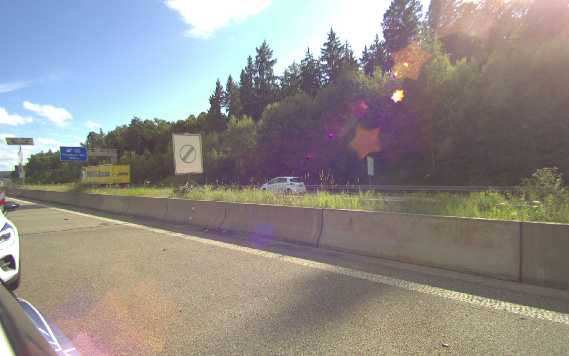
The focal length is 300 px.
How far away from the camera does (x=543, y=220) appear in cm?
467

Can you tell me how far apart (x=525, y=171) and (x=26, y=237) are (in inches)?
1095

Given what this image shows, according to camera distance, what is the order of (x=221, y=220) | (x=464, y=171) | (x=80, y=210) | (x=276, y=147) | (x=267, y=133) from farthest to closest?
(x=267, y=133), (x=276, y=147), (x=464, y=171), (x=80, y=210), (x=221, y=220)

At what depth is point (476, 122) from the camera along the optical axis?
71.6 ft

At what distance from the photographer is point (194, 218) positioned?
9869 millimetres

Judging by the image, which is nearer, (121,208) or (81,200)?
(121,208)

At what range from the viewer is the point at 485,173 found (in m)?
22.5

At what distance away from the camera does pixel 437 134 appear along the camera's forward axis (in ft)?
77.4

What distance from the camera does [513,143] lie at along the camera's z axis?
21275 millimetres

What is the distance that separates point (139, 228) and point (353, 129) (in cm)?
2288

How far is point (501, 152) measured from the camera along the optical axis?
71.8 feet

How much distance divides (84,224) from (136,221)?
1.64m

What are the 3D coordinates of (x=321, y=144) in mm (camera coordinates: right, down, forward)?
(4263, -3337, 30775)

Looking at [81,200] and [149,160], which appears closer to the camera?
[81,200]

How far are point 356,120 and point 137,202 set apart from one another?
68.6ft

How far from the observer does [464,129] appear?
895 inches

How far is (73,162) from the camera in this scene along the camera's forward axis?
62549mm

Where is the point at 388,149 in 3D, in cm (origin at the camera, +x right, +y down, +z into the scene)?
(1109, -270, 3016)

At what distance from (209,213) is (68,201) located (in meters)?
16.3

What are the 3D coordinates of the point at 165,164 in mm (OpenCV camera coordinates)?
(-21803, -2302, 56460)

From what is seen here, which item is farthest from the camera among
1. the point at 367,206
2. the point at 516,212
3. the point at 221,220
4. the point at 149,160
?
the point at 149,160

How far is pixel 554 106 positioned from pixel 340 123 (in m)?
20.1

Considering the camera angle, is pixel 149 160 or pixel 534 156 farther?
pixel 149 160
